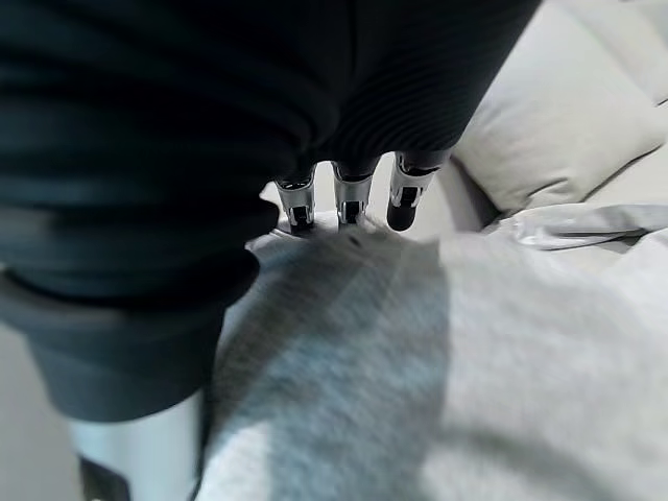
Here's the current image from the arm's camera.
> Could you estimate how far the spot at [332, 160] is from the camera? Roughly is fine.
10 centimetres
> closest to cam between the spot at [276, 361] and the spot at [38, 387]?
the spot at [276, 361]
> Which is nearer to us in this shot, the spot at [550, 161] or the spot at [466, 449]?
the spot at [466, 449]
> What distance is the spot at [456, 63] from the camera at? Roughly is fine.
7 centimetres
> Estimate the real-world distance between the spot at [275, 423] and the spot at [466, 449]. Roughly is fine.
6 centimetres
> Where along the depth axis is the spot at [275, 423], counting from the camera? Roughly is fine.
9 centimetres
